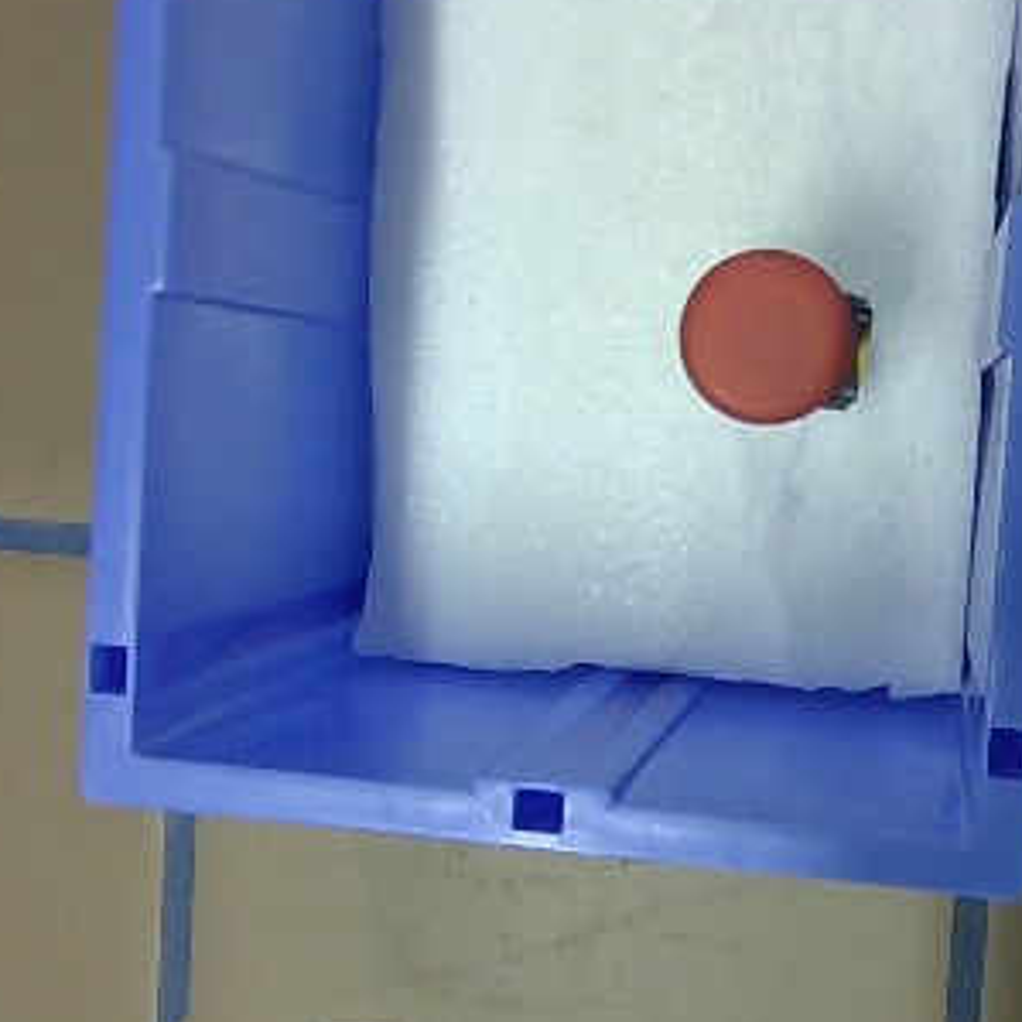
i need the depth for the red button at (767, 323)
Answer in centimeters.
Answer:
34.3 cm, roughly.
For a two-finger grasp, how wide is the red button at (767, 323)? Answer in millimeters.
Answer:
38 mm or so.
